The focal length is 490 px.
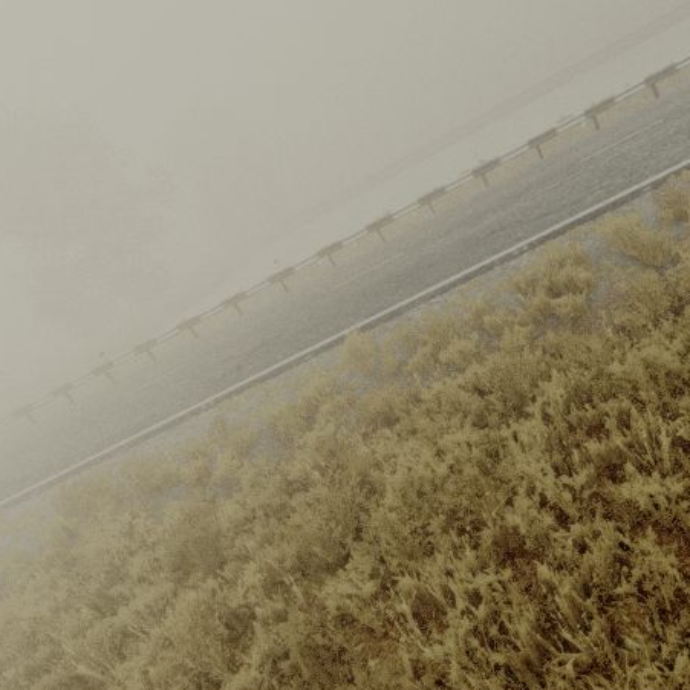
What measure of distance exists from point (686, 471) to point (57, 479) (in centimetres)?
1290

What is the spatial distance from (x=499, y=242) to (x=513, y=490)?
266 inches

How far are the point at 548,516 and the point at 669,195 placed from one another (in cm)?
579

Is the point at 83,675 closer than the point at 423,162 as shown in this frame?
Yes

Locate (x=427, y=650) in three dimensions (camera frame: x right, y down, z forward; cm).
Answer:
(58, 203, 351)

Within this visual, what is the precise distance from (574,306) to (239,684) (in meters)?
5.35

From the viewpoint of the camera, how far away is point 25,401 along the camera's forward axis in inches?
1133

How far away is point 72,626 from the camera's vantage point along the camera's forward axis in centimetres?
644

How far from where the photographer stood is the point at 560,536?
12.3 ft

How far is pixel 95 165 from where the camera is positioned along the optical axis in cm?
3457

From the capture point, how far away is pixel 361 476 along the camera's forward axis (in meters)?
5.73

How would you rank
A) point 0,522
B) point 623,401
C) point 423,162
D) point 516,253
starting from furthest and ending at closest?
1. point 423,162
2. point 0,522
3. point 516,253
4. point 623,401

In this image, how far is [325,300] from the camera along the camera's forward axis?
1319 cm

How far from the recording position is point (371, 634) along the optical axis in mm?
4348

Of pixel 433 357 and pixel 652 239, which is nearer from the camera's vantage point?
pixel 652 239

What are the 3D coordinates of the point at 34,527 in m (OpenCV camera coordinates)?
(-6.02, 3.48, 10.81)

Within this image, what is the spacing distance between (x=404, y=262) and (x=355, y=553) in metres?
8.74

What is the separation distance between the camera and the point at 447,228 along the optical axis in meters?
12.9

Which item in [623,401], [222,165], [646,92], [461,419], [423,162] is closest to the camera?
[623,401]

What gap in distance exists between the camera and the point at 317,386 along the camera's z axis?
26.4 ft
